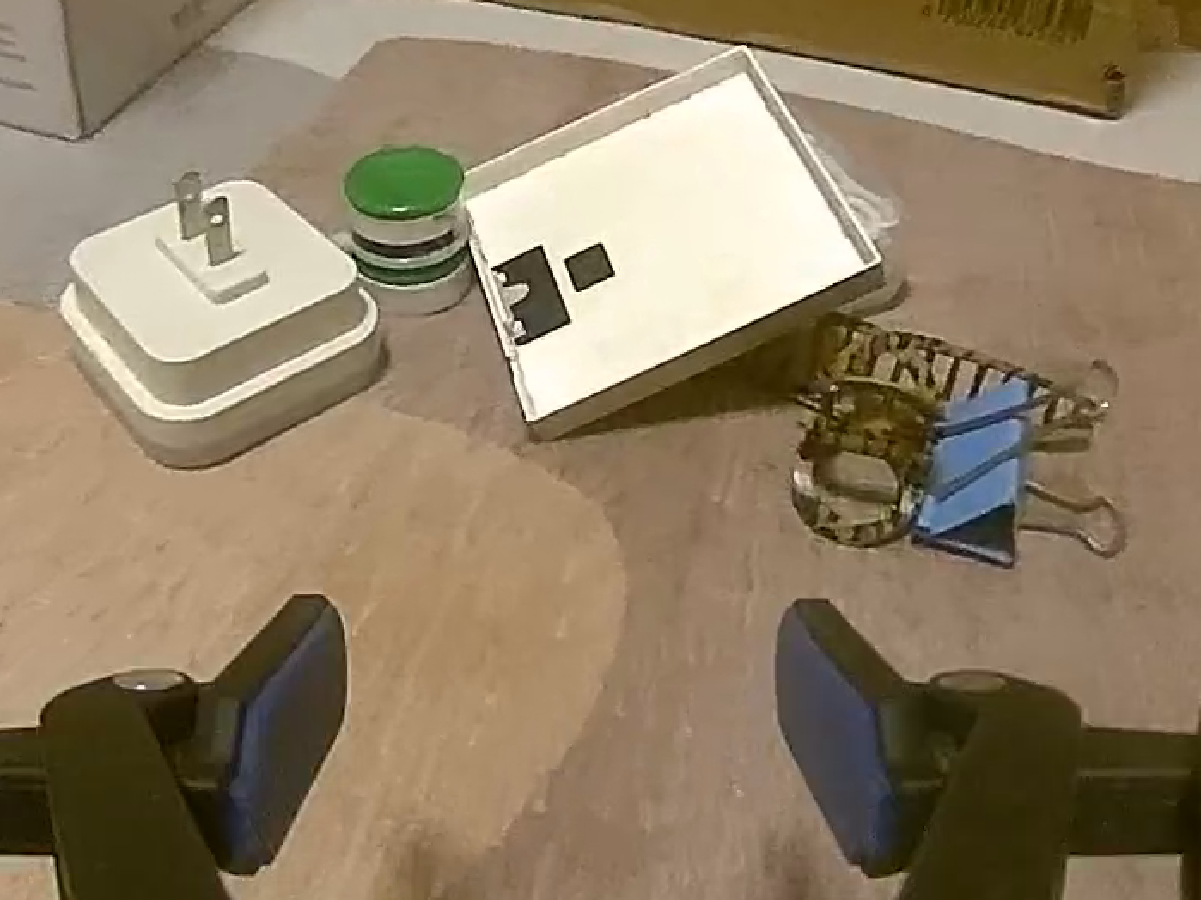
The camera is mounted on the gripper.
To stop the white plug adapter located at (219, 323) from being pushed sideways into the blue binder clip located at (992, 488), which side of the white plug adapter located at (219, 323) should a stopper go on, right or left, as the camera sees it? right
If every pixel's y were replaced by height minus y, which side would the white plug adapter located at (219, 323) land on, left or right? left
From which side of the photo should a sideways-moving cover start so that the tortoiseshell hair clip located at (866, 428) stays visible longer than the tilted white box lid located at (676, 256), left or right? left
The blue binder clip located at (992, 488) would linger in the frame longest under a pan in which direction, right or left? right
